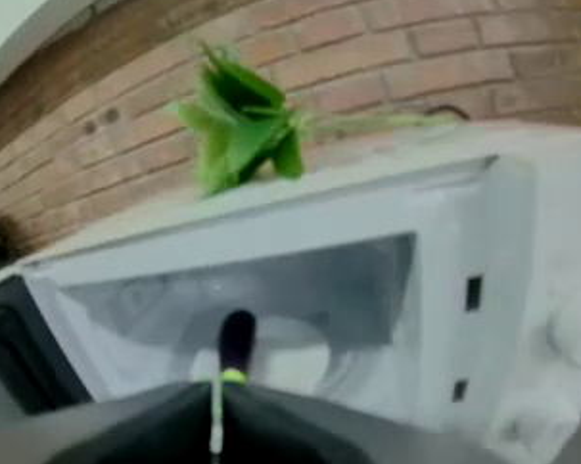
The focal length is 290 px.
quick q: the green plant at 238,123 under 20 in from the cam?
yes
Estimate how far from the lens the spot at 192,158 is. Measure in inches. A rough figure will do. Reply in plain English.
The z-distance from the camera to the spot at 192,158 is 21 in.
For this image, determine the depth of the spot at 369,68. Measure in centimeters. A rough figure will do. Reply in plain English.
In camera coordinates, the spot at 369,68 has a depth of 46 cm.
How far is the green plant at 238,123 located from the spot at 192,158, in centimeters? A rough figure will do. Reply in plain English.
The green plant at 238,123 and the spot at 192,158 are 37 cm apart.
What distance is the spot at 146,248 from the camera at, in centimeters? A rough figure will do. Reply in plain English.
The spot at 146,248 has a depth from the camera of 17 cm.
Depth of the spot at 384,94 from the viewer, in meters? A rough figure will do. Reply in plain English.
The spot at 384,94 lies at roughly 0.47 m from the camera.
